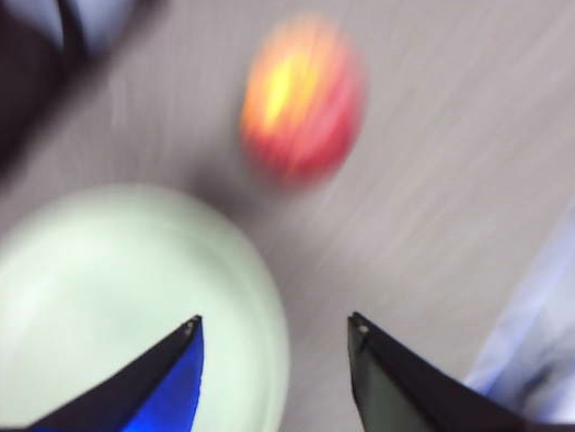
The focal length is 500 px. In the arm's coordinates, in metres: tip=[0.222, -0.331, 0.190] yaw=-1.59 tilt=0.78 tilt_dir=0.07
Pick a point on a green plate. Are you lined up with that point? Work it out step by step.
Green plate: pixel (111, 268)
Going straight down, the gripper lands at: (307, 399)
Offset right in the image ≈ -0.126 m
Offset up in the image ≈ 0.083 m
Image right, in the arm's axes = (cos(yaw), sin(yaw)) = (cos(-1.59), sin(-1.59)) = (-0.019, -1.000)
Image up, in the arm's axes = (-sin(yaw), cos(yaw)) = (1.000, -0.019)
Move = offset right × image right + offset up × image up = -0.126 × (-0.019, -1.000) + 0.083 × (1.000, -0.019) = (0.085, 0.124) m
Target = tip + move = (0.222, -0.331) + (0.085, 0.124) = (0.307, -0.207) m
Length of the move = √(0.085² + 0.124²) = 0.150 m
Lined up (within 0.02 m)? 0.150 ≥ 0.02, so no
